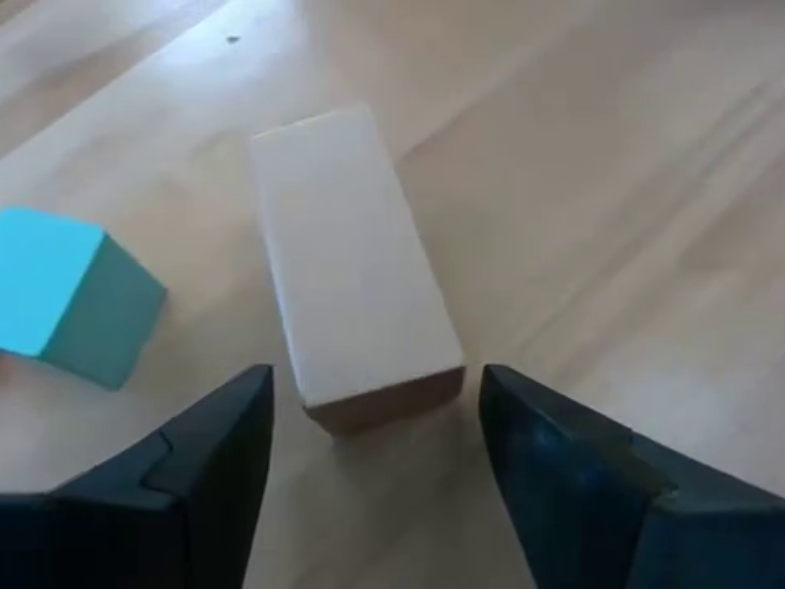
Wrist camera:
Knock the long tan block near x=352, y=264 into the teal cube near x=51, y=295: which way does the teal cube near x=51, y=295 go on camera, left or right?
Left.
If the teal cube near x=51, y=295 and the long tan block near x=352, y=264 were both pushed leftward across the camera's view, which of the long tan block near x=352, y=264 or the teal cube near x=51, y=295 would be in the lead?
The teal cube.
